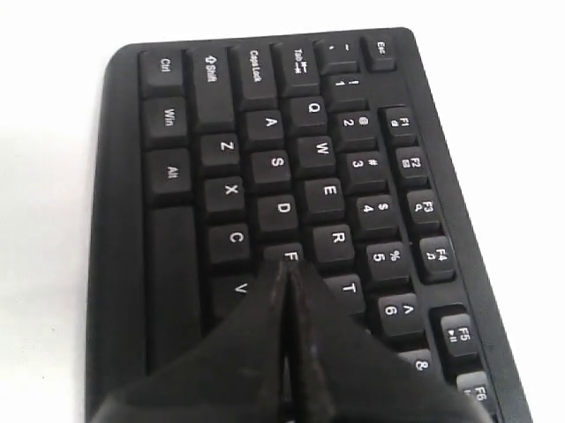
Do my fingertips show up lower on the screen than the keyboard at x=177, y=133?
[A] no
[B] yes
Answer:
[B]
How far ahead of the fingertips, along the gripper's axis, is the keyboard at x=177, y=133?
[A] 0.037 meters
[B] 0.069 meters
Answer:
[B]
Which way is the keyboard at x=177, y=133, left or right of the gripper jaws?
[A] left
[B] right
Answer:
[A]
